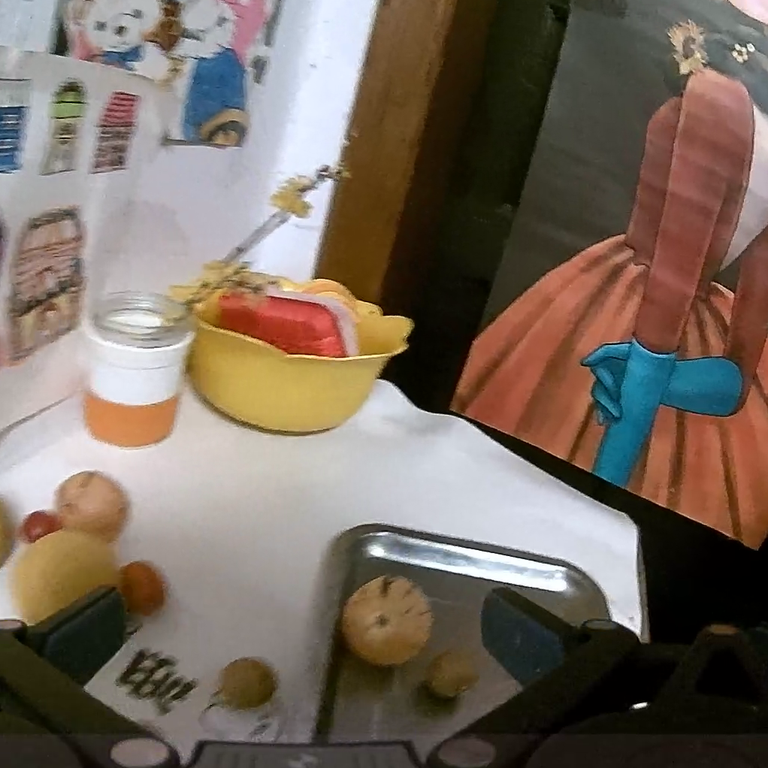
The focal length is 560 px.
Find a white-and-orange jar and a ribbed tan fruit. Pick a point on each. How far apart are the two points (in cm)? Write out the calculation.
White-and-orange jar: at (134, 385), depth ~ 39.6 cm
Ribbed tan fruit: at (386, 619), depth ~ 29.4 cm
Gap across the image ~ 22.2 cm
Depth gap = 39.6 - 29.4 = 10.2 cm
Straight-line distance = sqrt(gap across the image**2 + depth gap**2) = sqrt(22.2**2 + 10.2**2) = 24.4 cm
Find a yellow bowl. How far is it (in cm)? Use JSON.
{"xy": [291, 385], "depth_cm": 44.2}
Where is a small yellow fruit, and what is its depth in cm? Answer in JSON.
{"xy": [452, 674], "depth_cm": 28.8}
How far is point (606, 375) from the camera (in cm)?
70.4
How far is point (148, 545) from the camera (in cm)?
35.1
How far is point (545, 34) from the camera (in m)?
0.53
